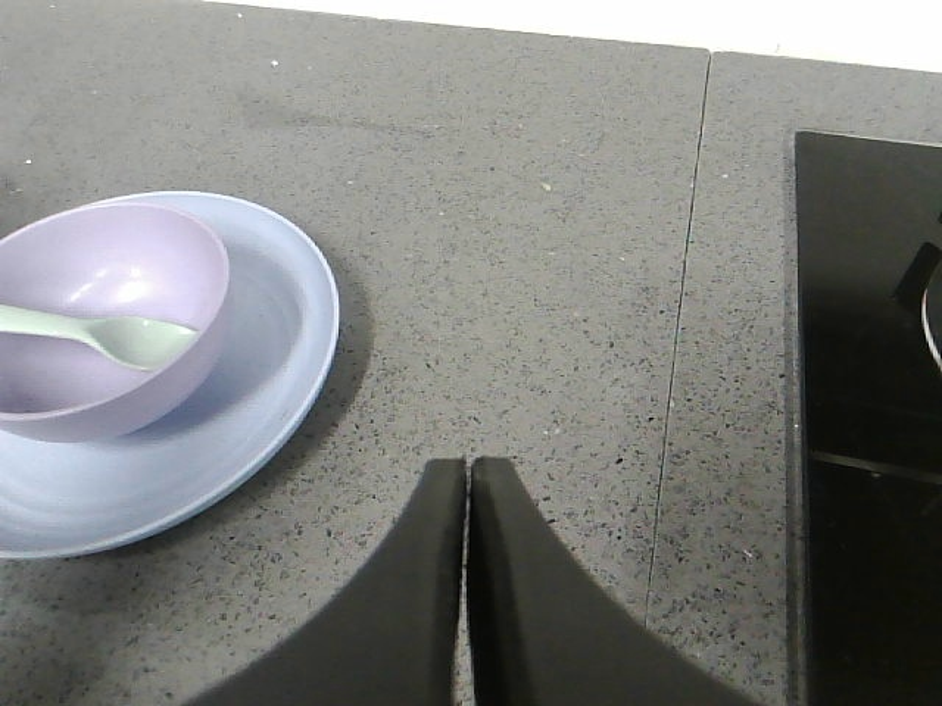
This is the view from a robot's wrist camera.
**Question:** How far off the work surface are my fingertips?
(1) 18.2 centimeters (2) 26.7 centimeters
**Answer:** 1

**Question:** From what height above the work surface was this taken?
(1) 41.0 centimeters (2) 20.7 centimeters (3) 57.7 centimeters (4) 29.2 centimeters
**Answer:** 4

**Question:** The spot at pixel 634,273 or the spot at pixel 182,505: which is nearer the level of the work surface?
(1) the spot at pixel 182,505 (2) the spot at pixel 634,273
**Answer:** 2

